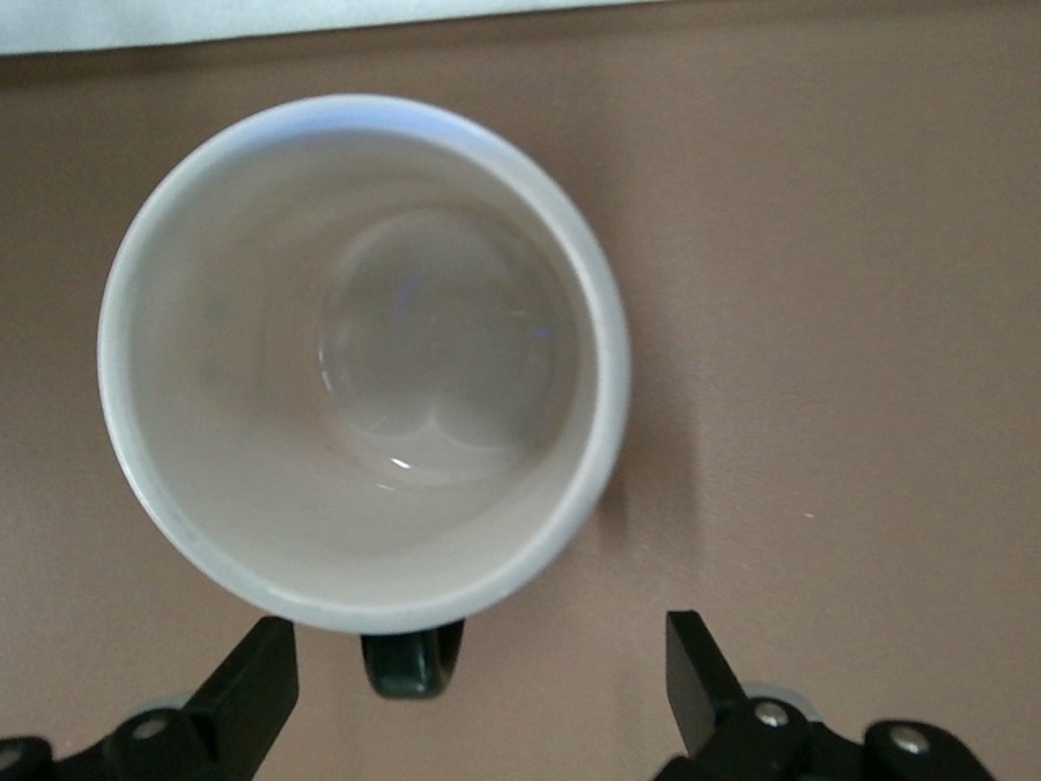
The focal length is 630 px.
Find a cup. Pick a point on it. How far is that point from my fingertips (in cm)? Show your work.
Where the fingertips would meet: at (483, 622), depth: about 16.4 cm
Cup: at (363, 345), depth: about 20.0 cm
Ahead = object depth - fingertip depth = 20.0 - 16.4 = 3.6 cm
Right of the fingertips: about -4.0 cm
Down from the fingertips: about -7.5 cm
Total distance = sqrt(ahead^2 + right^2 + down^2) = sqrt(3.6^2 + (-4.0)^2 + (-7.5)^2) = 9.2 cm
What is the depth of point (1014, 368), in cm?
19.2
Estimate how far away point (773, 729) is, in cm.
10.0
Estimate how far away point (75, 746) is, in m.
0.220
